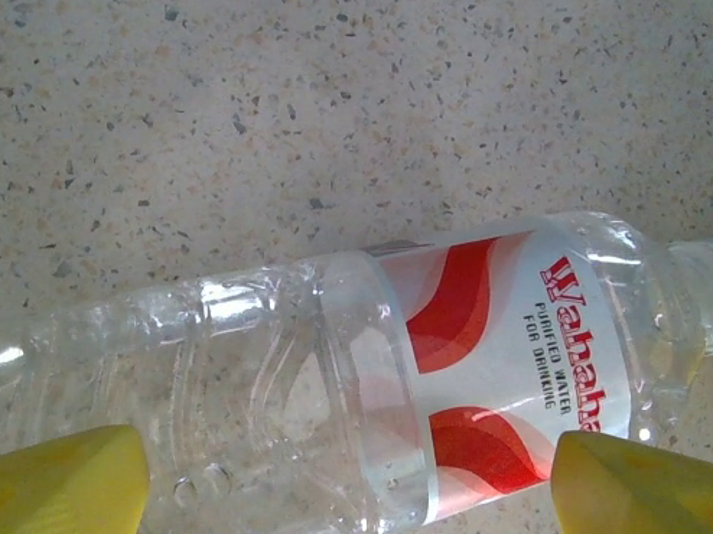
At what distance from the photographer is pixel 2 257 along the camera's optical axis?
0.140m

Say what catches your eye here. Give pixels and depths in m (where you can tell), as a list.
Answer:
- table [309, 81]: 0.167 m
- clear bottle [309, 397]

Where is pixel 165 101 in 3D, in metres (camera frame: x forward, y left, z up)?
(0.154, 0.054, 0.046)

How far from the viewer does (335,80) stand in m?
0.169

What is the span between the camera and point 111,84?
5.90 inches

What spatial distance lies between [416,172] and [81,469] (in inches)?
5.10

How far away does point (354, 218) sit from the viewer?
16.9 cm

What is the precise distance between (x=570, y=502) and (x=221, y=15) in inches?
5.88

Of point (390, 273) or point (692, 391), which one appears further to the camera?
point (692, 391)

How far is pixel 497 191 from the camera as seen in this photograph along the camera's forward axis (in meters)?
0.184

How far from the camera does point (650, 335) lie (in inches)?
5.07

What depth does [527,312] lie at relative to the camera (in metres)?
0.117

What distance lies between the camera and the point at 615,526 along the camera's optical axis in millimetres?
75

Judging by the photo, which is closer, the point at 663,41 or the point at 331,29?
the point at 331,29

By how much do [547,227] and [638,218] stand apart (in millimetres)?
89

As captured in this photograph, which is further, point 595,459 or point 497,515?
point 497,515

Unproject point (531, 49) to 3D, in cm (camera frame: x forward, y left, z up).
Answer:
(19.1, -6.0, 7.4)

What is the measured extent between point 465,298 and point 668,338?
0.055 metres
